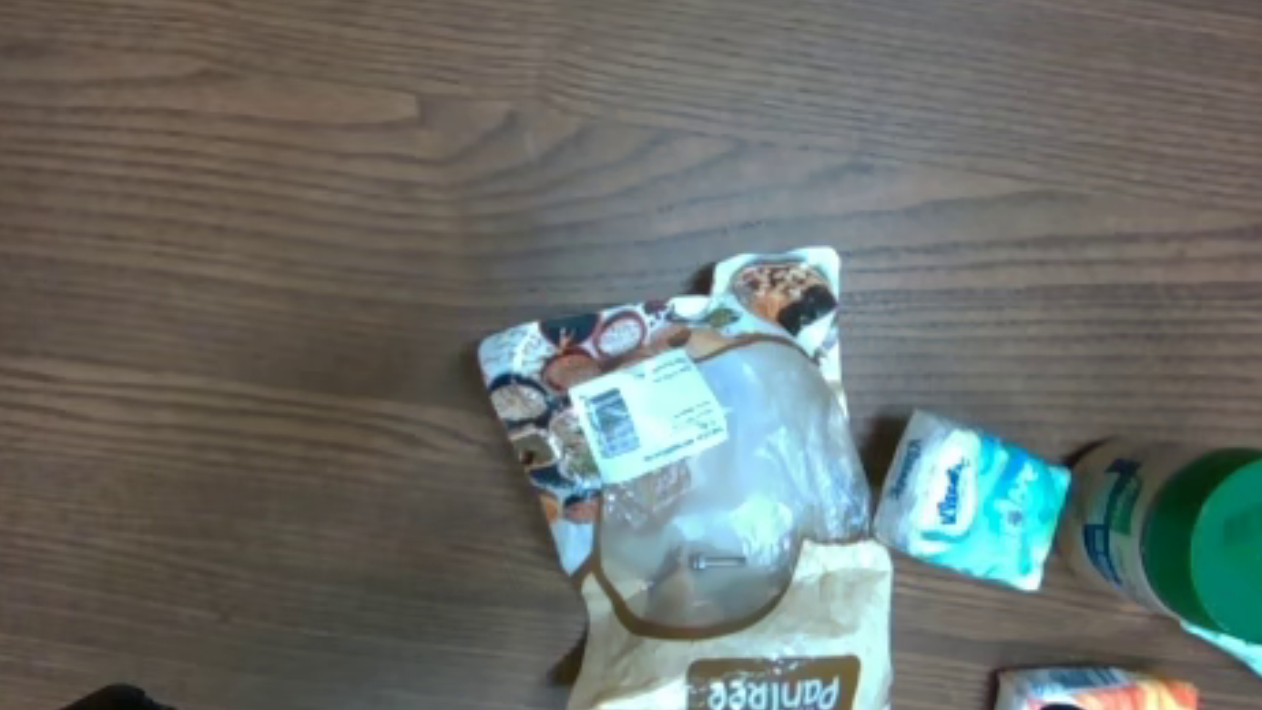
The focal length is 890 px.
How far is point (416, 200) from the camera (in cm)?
35.7
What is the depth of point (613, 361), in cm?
31.5
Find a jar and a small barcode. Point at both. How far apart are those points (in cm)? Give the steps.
Jar: pixel (1225, 533), depth ≈ 29.4 cm
Small barcode: pixel (618, 438), depth ≈ 31.5 cm
Offset in the image plane ≈ 20.5 cm
Depth offset = 31.5 - 29.4 = 2.1 cm
Total distance = sqrt(offset in the image plane^2 + depth offset^2) = sqrt(20.5^2 + 2.1^2) = 20.6 cm
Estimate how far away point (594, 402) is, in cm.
31.2
